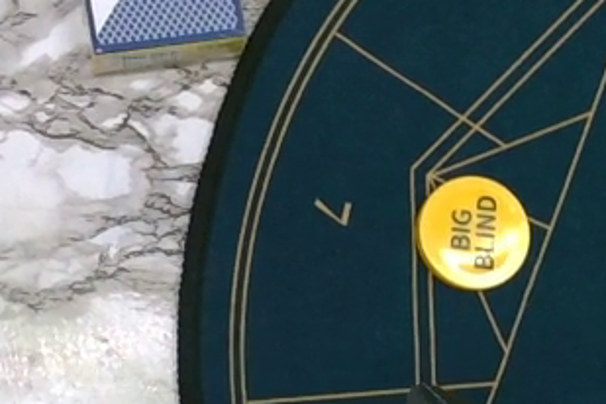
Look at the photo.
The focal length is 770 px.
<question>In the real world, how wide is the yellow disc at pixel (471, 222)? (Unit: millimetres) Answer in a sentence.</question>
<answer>The true width of the yellow disc at pixel (471, 222) is 50 millimeters.</answer>
